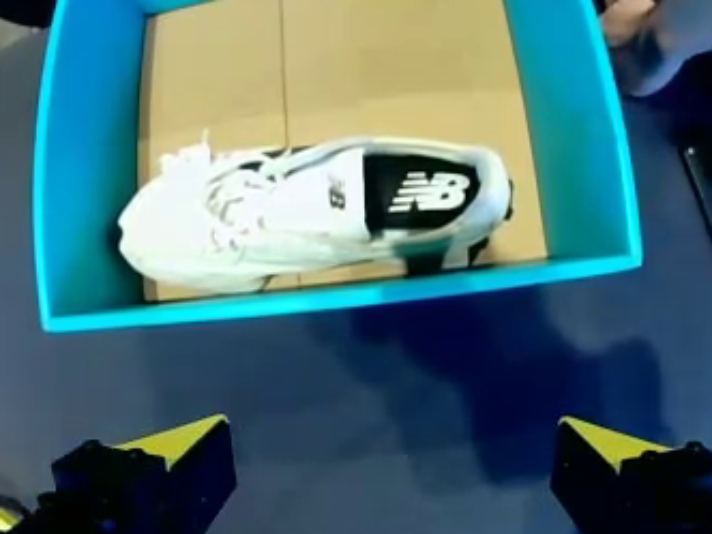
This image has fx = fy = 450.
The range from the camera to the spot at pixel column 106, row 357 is 15.0 inches.
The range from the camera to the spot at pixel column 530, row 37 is 12.6 inches.
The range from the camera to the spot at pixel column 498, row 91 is 14.3 inches.
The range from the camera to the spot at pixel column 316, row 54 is 14.5 inches.
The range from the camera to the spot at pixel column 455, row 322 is 14.4 inches.
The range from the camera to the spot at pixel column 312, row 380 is 14.6 inches.
